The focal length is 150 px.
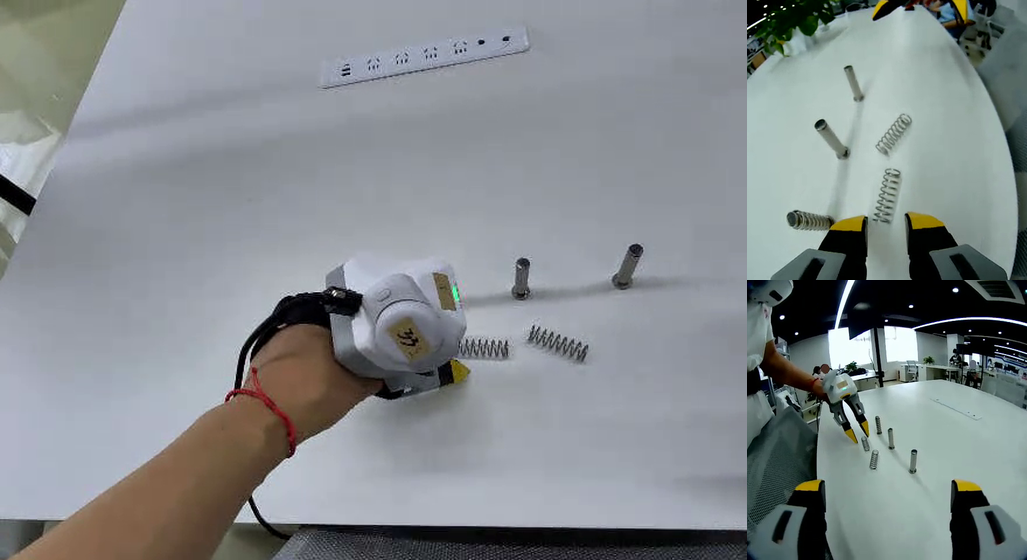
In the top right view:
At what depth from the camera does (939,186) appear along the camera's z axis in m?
0.133

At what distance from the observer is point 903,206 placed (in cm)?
12.7

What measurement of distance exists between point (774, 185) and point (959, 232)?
0.769ft

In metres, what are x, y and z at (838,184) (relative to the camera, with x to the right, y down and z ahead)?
(-0.053, 0.048, 0.147)

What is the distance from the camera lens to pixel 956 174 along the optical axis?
136 mm

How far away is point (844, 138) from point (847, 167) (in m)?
0.040

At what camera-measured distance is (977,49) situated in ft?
5.742

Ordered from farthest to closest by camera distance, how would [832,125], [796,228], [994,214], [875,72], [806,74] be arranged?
[806,74], [875,72], [832,125], [994,214], [796,228]

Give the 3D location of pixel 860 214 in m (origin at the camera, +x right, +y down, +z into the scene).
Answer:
(-0.026, 0.072, 0.127)

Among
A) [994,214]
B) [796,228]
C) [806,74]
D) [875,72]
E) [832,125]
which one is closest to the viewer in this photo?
[796,228]

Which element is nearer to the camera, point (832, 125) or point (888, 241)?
point (888, 241)

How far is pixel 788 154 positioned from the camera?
17.8 centimetres

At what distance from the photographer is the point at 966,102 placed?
0.614ft

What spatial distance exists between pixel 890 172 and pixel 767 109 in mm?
330

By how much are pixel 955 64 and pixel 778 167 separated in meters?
0.362

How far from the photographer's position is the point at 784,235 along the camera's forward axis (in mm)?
116

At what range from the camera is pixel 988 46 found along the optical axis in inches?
64.09

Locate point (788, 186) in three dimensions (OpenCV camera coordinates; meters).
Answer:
(-0.127, 0.059, 0.151)

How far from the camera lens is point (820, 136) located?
18.6 cm

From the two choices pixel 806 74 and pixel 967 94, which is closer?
pixel 967 94

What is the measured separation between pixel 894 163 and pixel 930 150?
0.042 metres

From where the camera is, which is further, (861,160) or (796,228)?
(861,160)

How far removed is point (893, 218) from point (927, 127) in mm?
109
